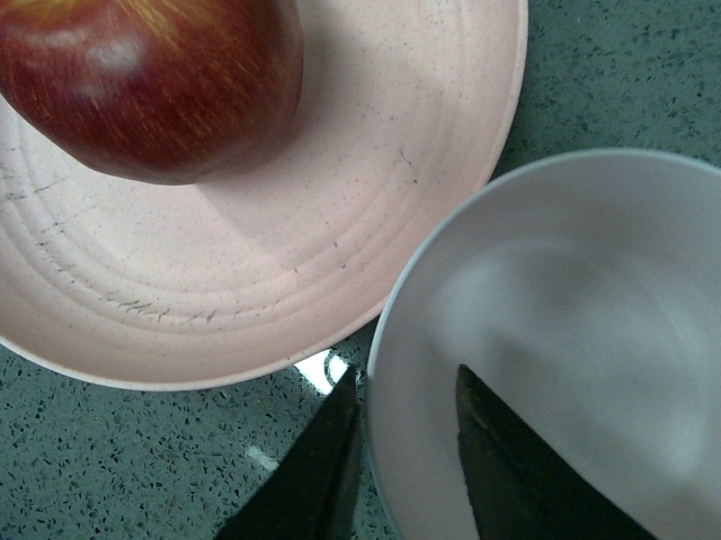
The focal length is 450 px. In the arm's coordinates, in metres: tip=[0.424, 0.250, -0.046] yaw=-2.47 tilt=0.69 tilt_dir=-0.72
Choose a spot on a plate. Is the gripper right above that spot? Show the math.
Plate: pixel (214, 284)
Where the gripper would land: (400, 371)
Offset right in the image: about -0.069 m
Offset up in the image: about 0.028 m
Image right, in the arm's axes = (cos(yaw), sin(yaw)) = (cos(-2.47), sin(-2.47)) = (-0.783, -0.622)
Image up, in the arm's axes = (-sin(yaw), cos(yaw)) = (0.622, -0.783)
Move = offset right * image right + offset up * image up = -0.069 * (-0.783, -0.622) + 0.028 * (0.622, -0.783) = (0.071, 0.021) m
New position = tip + move = (0.424, 0.250) + (0.071, 0.021) = (0.495, 0.271) m
Length of the move = sqrt(0.071^2 + 0.021^2) = 0.074 m
Lined up (within 0.02 m)? 0.074 >= 0.02, so no
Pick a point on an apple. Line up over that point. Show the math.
Apple: pixel (156, 90)
Where the gripper would land: (400, 371)
Offset right in the image: about -0.052 m
Offset up in the image: about 0.062 m
Image right, in the arm's axes = (cos(yaw), sin(yaw)) = (cos(-2.47), sin(-2.47)) = (-0.783, -0.622)
Image up, in the arm's axes = (-sin(yaw), cos(yaw)) = (0.622, -0.783)
Move = offset right * image right + offset up * image up = -0.052 * (-0.783, -0.622) + 0.062 * (0.622, -0.783) = (0.079, -0.016) m
New position = tip + move = (0.424, 0.250) + (0.079, -0.016) = (0.503, 0.234) m
Length of the move = sqrt(0.079^2 + (-0.016)^2) = 0.081 m
Lined up before moving (within 0.02 m)? 0.081 >= 0.02, so no
